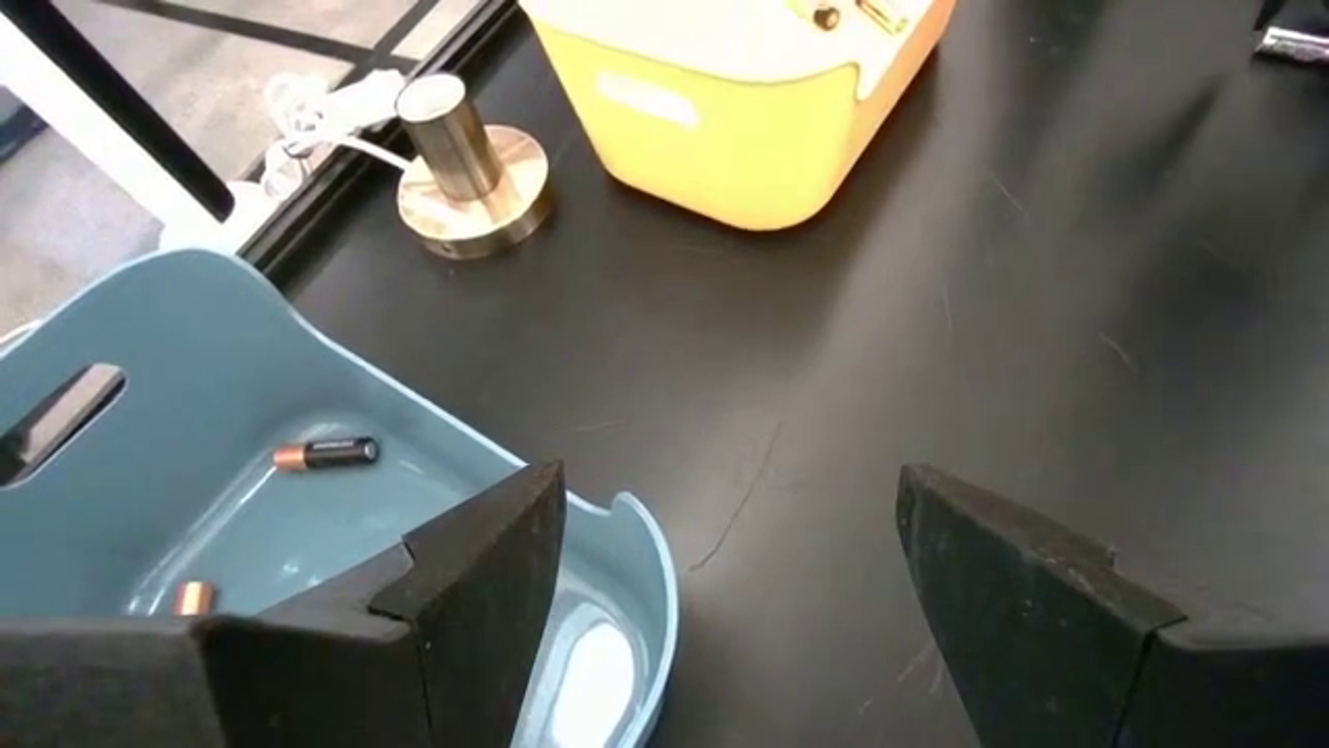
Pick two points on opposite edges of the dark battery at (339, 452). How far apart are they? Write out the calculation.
True size ≈ 5.8 cm
Opposite edges: (273, 459), (378, 449)
Apparent size = √((378 − 273)² + (459 − 449)²) = 105 px
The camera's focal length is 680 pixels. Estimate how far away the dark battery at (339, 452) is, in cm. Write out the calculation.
Distance = focal length × true size / apparent size = 680 × 5.8 / 105 = 37.6 cm
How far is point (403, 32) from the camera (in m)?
2.354
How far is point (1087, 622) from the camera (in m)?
0.064
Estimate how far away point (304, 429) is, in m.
0.371
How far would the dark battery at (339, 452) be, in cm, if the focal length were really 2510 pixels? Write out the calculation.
Distance = focal length × true size / apparent size = 2510 × 5.8 / 105 = 138.6 cm
